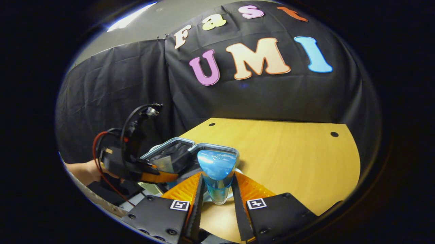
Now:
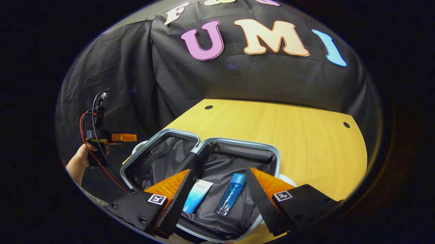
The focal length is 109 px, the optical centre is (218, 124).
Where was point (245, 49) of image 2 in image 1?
[235, 76]
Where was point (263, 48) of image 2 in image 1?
[249, 73]
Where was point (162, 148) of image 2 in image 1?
[171, 149]
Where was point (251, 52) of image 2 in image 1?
[240, 77]
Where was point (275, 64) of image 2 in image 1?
[260, 86]
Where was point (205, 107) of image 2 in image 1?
[209, 124]
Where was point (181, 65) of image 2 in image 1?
[192, 89]
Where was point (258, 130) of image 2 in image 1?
[241, 141]
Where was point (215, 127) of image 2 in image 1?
[211, 138]
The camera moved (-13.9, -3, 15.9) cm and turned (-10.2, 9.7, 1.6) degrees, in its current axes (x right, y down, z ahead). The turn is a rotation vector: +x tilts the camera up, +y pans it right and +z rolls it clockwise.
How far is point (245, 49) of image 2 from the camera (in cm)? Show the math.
Match in image 1: (235, 76)
Lens distortion: too large to triangulate
Depth by eye ~ 44.7 cm
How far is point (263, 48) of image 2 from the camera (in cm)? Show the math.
Match in image 1: (249, 73)
Lens distortion: too large to triangulate
Depth by eye ~ 40.1 cm
